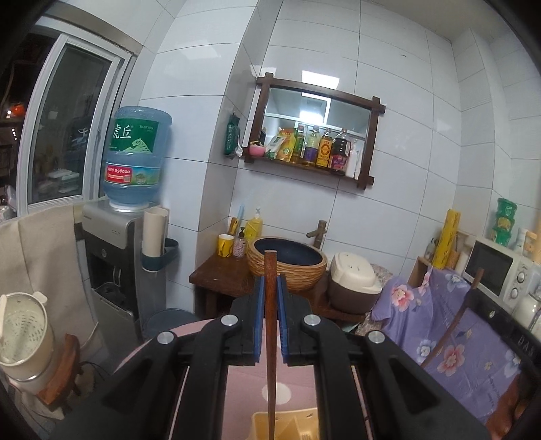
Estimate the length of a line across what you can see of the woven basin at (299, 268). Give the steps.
Real span: about 34.7 cm
Edges: (246, 252), (322, 275)
Apparent span = sqrt((322 - 246)^2 + (275 - 252)^2) = 79 px
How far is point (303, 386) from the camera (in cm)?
41.1
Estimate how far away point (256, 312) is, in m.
0.085
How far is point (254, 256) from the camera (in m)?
0.874
